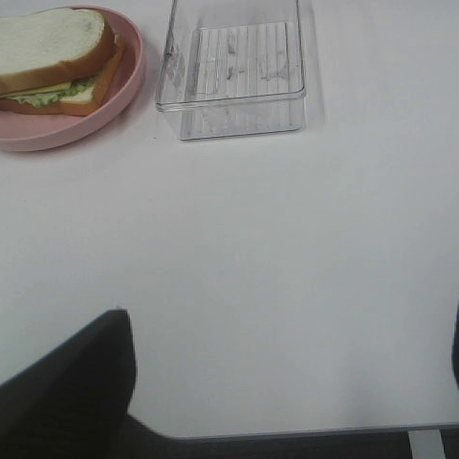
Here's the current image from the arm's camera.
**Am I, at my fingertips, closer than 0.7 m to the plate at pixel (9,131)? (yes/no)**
yes

